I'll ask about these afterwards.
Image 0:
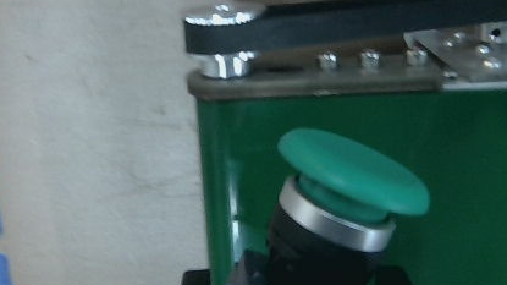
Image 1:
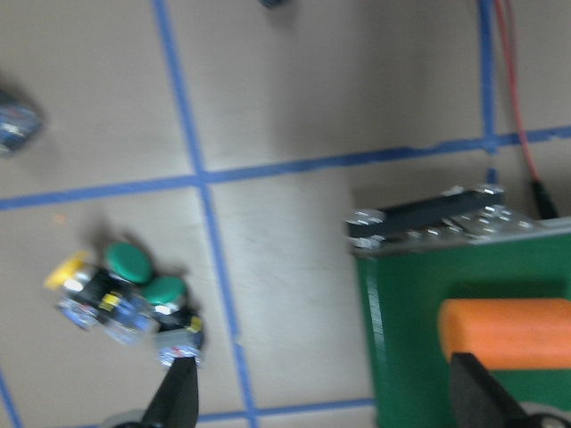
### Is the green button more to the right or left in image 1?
Left.

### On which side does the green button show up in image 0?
Right.

